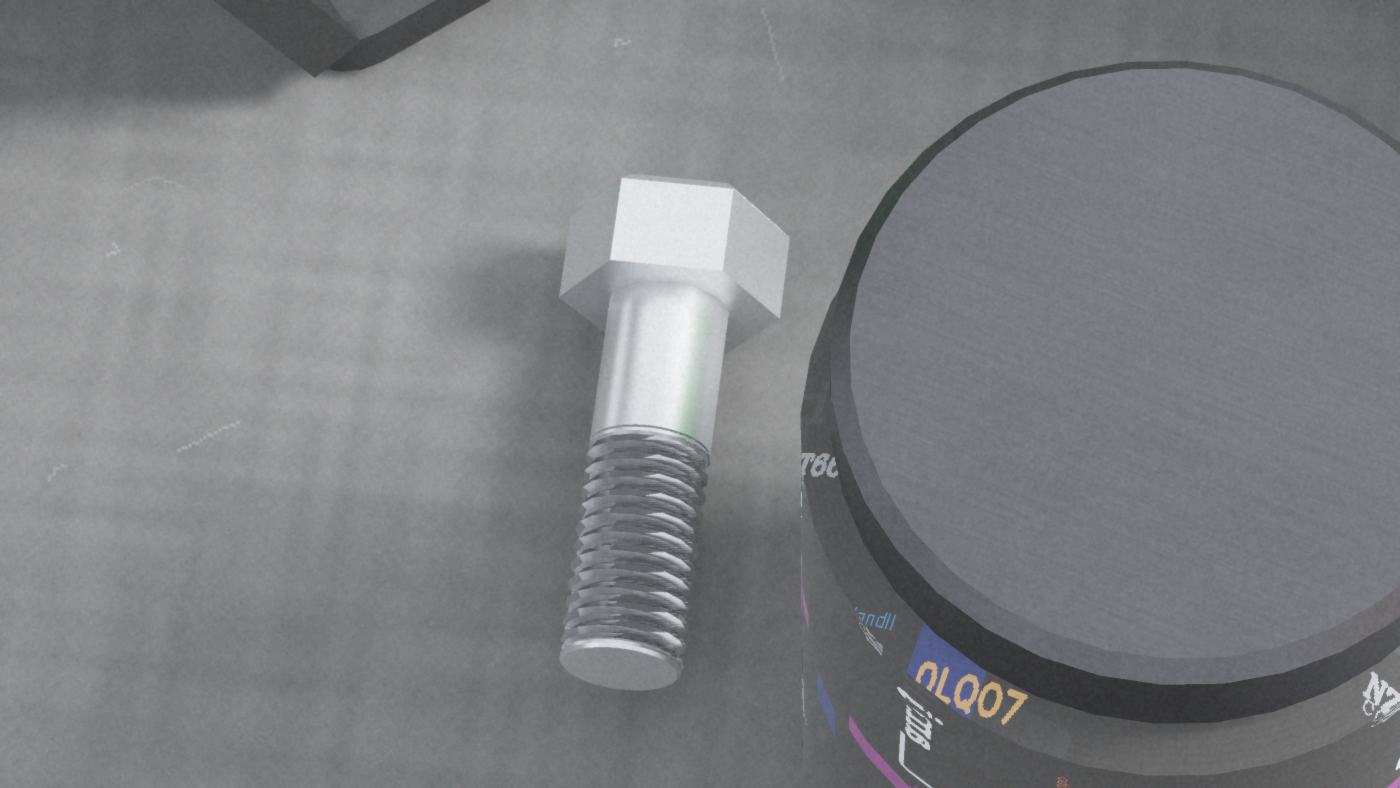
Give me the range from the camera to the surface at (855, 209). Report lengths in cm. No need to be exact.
60 cm
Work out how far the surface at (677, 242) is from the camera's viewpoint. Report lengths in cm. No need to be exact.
57 cm
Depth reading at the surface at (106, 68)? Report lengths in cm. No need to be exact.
61 cm
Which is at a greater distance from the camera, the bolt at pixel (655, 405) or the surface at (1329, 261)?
the bolt at pixel (655, 405)
